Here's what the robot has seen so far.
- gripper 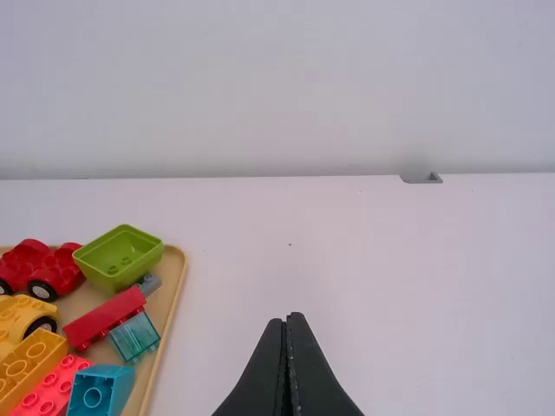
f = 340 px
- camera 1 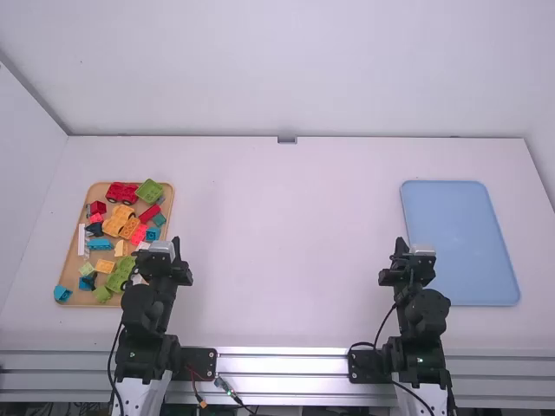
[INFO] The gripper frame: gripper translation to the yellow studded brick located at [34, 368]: Left: 19 cm, then down: 14 cm, then forward: 10 cm.
